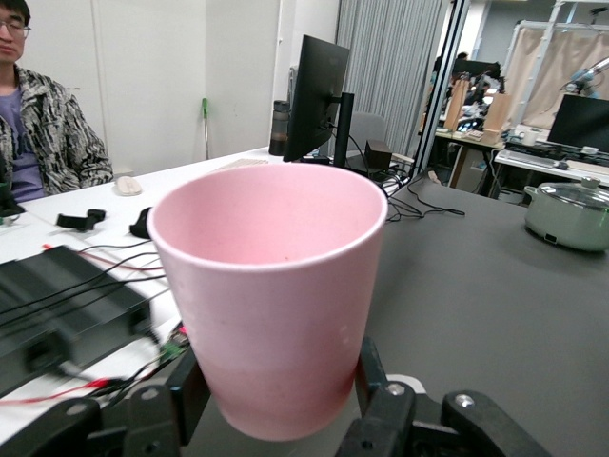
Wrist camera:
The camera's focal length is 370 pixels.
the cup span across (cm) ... 5.7
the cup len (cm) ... 9.6
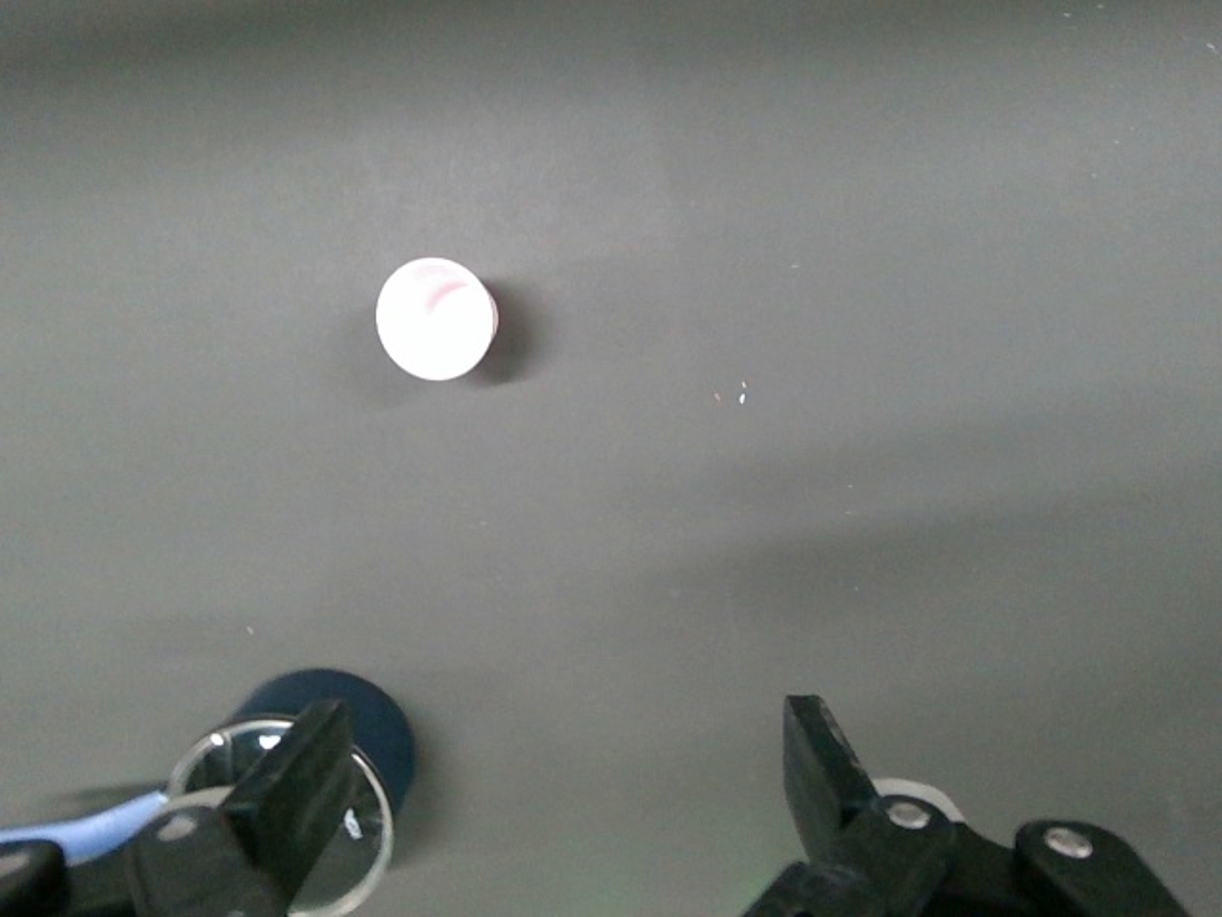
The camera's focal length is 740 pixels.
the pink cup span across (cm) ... 7.9
